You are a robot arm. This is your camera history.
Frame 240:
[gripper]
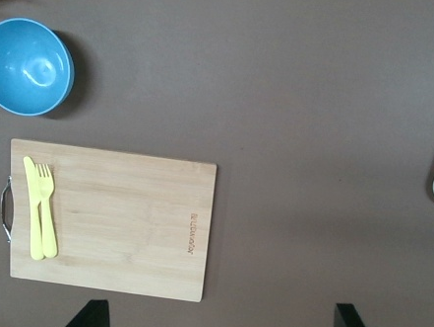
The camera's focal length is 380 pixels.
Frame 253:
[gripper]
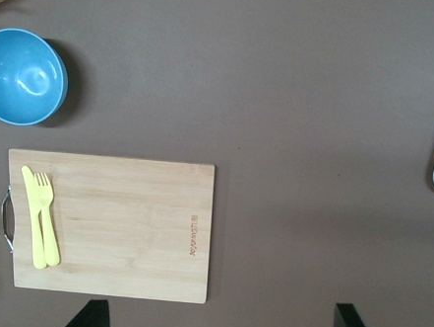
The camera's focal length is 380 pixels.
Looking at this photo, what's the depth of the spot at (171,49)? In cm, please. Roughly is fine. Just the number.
60
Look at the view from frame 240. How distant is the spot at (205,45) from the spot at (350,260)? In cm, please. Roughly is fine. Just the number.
42
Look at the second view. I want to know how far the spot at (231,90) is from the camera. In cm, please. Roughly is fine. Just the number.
60
